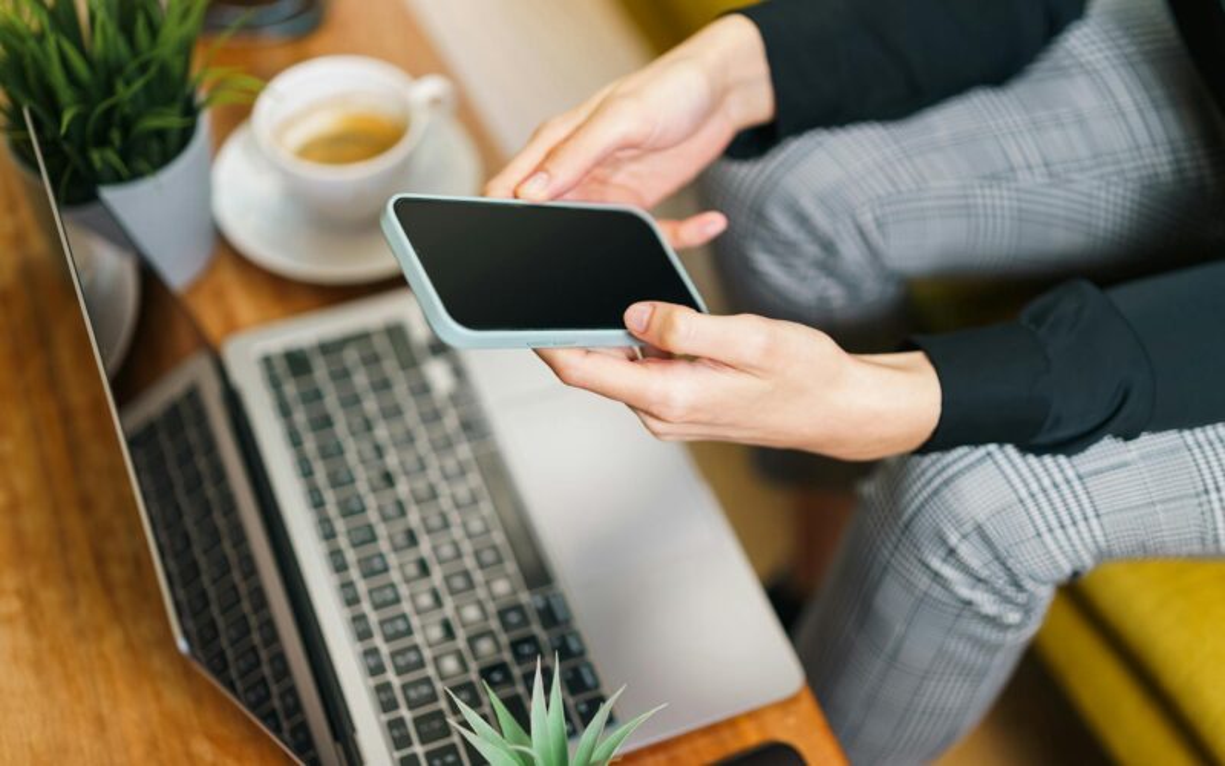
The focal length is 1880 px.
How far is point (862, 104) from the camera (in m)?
1.093
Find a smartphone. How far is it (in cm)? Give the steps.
Position in the image: (530, 268)
Endpoints: (395, 256), (695, 290)
Apparent span = √((695 - 395)² + (290 - 256)²) = 302 px
Physical span ≈ 13.9 cm
Distance from the camera = focal length · physical span / apparent span = 1880 · 13.9 / 302 = 86.5 cm
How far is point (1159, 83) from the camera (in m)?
1.110
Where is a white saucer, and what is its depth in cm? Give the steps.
Position in the image: (311, 238)
Endpoints: (219, 225), (480, 183)
Apparent span = √((480 - 219)² + (225 - 183)²) = 264 px
Physical span ≈ 15.0 cm
Distance from the camera = focal length · physical span / apparent span = 1880 · 15.0 / 264 = 106.8 cm
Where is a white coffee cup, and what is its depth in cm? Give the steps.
Position in the image: (357, 95)
Endpoints: (268, 158), (454, 91)
Apparent span = √((454 - 268)² + (158 - 91)²) = 198 px
Physical span ≈ 11.0 cm
Distance from the camera = focal length · physical span / apparent span = 1880 · 11.0 / 198 = 104.4 cm
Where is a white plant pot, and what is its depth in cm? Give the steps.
Position in the image: (172, 212)
Endpoints: (166, 282), (202, 114)
Apparent span = √((202 - 166)² + (282 - 114)²) = 172 px
Physical span ≈ 9.2 cm
Distance from the camera = focal length · physical span / apparent span = 1880 · 9.2 / 172 = 100.6 cm
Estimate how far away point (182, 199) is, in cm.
99.9
